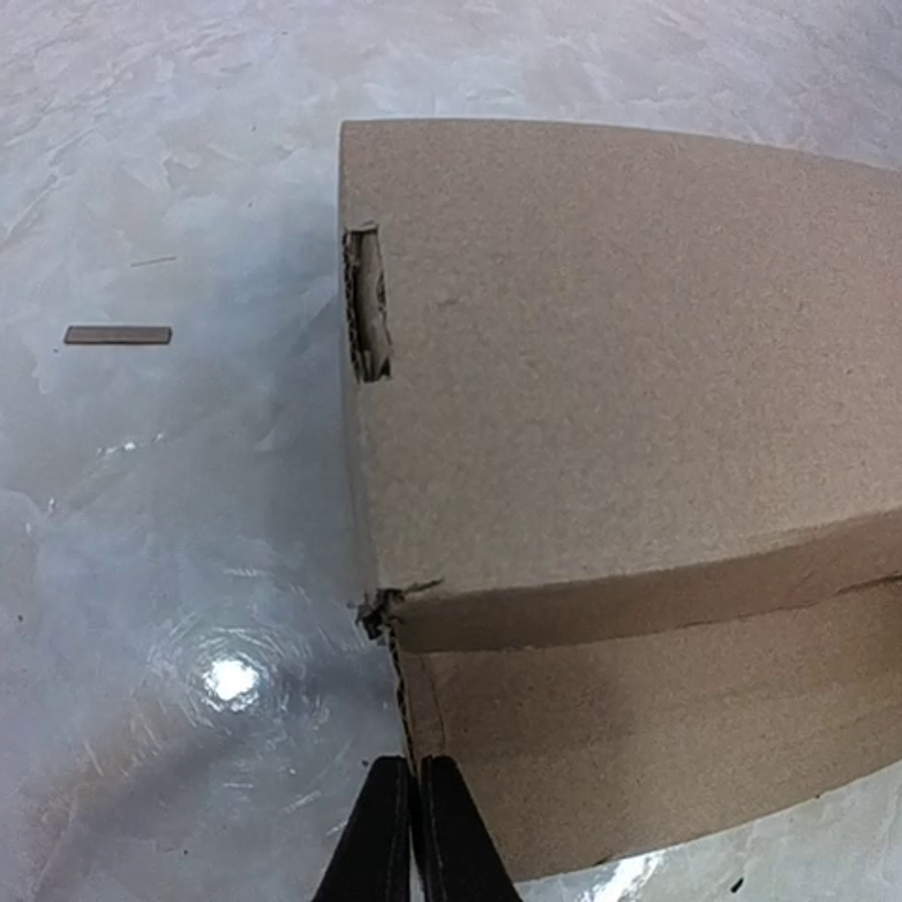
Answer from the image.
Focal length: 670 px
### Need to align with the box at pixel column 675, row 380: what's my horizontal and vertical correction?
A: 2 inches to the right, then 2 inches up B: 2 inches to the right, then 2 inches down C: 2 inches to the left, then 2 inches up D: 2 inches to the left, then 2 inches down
A

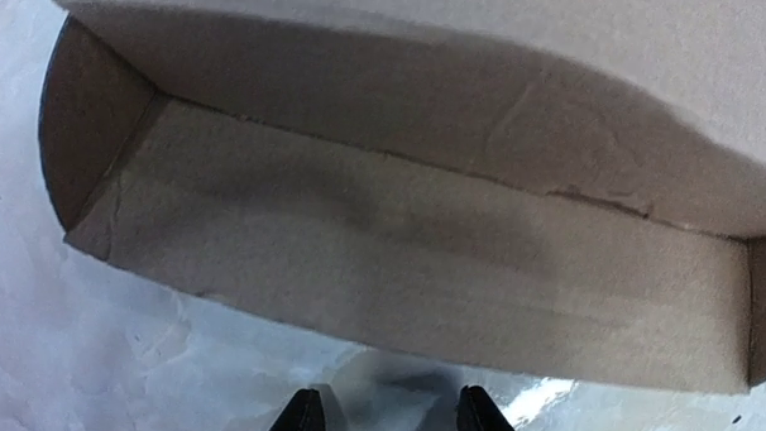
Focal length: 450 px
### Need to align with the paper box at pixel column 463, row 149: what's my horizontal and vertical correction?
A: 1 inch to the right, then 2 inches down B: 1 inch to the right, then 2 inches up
B

